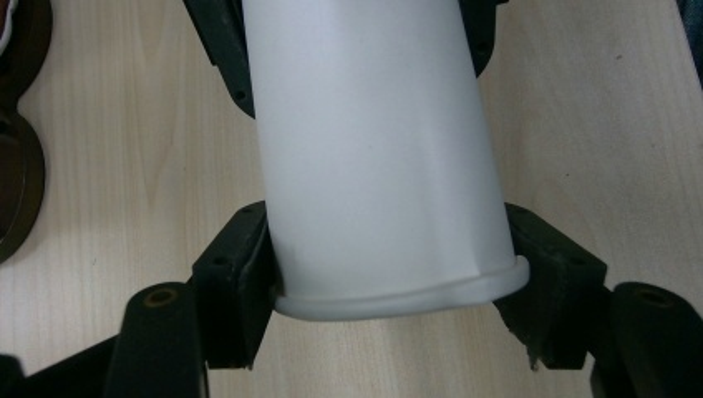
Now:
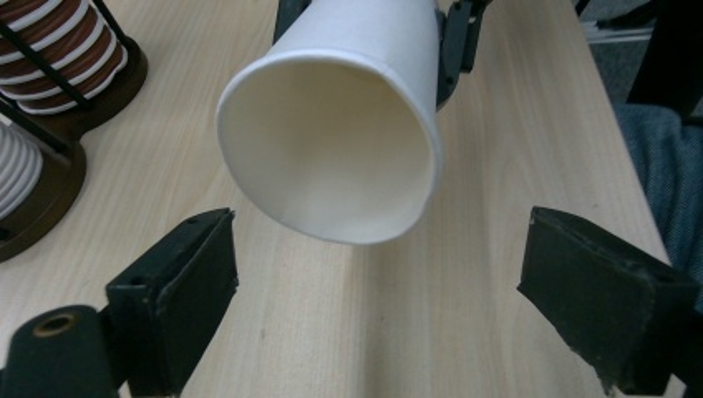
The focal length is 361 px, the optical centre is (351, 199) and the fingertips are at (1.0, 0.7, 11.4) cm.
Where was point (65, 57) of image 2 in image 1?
out of view
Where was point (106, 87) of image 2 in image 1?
[11, 36]
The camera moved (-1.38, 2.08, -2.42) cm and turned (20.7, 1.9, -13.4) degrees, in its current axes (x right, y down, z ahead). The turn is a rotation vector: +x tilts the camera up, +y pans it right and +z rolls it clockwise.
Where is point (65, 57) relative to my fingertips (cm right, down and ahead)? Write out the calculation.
Same point in image 1: out of view, so can't triangulate
Estimated depth ~ 23.5 cm
Right of the camera ~ -18.8 cm
Down from the camera ~ -9.4 cm
Offset = (right, down, depth) - fingertips = (-18.8, -9.4, 23.5) - (1.0, 0.7, 11.4) = (-19.8, -10.1, 12.1) cm
Is that point where the fingertips would close? no
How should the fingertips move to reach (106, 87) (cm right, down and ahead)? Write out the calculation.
Same point in image 1: (11, 36)
Lens distortion: small
With the camera's turn undone = (11, 36) rotated by (-20.7, -1.9, 13.4) degrees = (60, 106)
Parallax in x = 60 - 106 = -46 px
Pixels from centre = 60 - 351 = -291 px
Depth = (focal length * move right - pixels from centre * move ahead) / parallax = (361 * (-1.38) - (-291) * (-2.42)) / (-46) = (-498.18 - 704.22) / (-46) = -1202.4 / (-46) = 26.1 cm
Right of the camera ~ -17.9 cm
Down from the camera ~ -8.2 cm
Offset = (right, down, depth) - fingertips = (-17.9, -8.2, 26.1) - (1.0, 0.7, 11.4) = (-18.9, -8.9, 14.7) cm
Is that point where the fingertips would close? no
